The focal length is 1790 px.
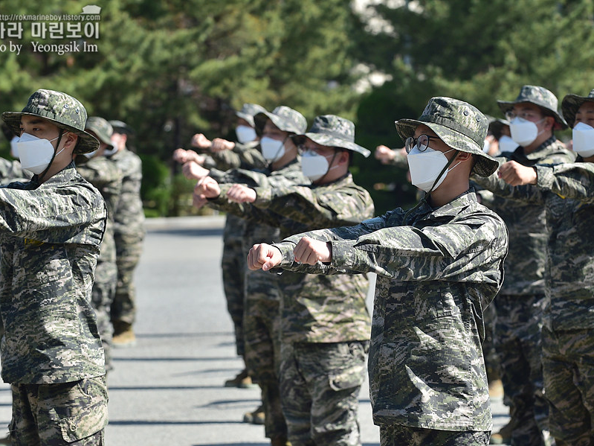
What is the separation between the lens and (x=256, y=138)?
64.4ft

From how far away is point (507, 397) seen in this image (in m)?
13.5

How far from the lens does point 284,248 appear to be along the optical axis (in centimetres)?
673

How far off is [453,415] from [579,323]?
9.83ft

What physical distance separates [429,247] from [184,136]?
6735 centimetres

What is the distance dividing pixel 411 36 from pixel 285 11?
652 inches

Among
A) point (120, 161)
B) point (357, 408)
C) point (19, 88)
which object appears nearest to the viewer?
point (357, 408)

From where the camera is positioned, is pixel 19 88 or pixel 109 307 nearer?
pixel 109 307

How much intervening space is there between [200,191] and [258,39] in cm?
5649

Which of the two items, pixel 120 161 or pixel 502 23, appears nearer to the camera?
pixel 120 161

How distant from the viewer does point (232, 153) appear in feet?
60.2

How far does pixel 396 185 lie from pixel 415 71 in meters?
4.08

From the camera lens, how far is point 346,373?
11242mm

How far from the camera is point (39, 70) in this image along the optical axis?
176 feet

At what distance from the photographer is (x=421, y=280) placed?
7.27m

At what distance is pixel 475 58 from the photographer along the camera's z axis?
177ft

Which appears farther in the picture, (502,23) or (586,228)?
(502,23)

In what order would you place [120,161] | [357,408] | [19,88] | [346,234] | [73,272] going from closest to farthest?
[346,234], [73,272], [357,408], [120,161], [19,88]

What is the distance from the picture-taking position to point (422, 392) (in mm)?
7594

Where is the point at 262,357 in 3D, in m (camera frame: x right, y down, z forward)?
(-0.27, 1.04, 13.90)

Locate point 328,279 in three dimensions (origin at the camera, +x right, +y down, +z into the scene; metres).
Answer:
(0.20, 0.36, 11.46)

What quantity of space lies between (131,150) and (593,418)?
767 inches

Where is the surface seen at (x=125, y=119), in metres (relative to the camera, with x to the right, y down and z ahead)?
(-6.22, -3.74, 64.81)
